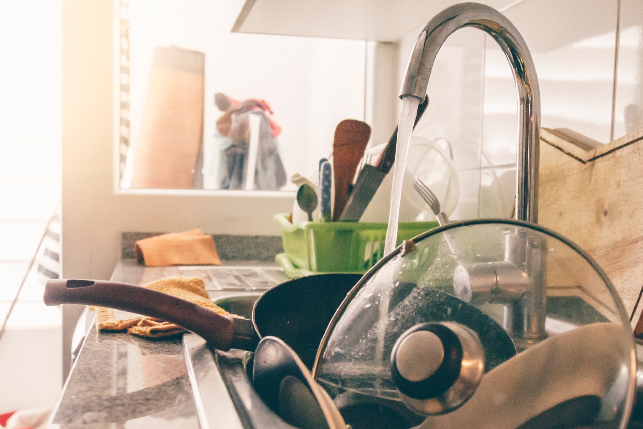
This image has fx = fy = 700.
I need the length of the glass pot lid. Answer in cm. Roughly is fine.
Somewhere around 22 cm.
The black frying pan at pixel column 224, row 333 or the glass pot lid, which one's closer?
That's the glass pot lid.
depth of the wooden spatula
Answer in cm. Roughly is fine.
100 cm, roughly.
